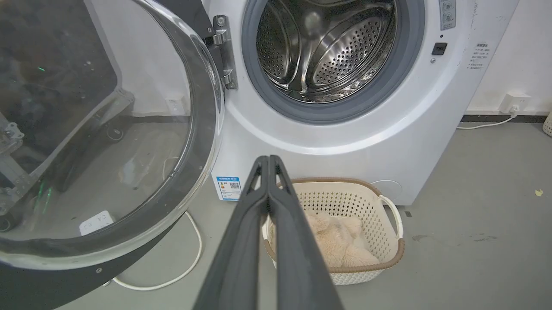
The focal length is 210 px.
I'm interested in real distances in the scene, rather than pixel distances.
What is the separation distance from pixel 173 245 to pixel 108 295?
0.186 m

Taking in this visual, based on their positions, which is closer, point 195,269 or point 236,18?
point 236,18

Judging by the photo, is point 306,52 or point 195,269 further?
point 306,52

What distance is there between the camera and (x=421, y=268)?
0.533 meters

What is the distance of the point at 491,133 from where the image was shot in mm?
948

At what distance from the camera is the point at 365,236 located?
579 mm

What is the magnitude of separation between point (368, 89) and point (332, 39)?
14.02 inches

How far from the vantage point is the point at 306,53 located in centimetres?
75.5

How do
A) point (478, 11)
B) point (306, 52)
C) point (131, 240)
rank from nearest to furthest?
point (131, 240) < point (478, 11) < point (306, 52)

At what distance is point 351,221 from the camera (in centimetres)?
59.9

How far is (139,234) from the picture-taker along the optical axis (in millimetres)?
245

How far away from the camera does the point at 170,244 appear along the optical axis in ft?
2.020

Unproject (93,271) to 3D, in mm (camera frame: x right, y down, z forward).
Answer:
(-253, 171, 282)

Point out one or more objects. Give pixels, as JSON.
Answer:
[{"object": "door", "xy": [98, 142]}]

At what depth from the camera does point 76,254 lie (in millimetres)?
190

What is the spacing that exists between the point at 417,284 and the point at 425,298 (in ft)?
0.106

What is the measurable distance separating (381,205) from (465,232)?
32.4 cm

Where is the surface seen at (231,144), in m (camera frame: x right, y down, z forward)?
(-0.110, -0.014, 0.540)
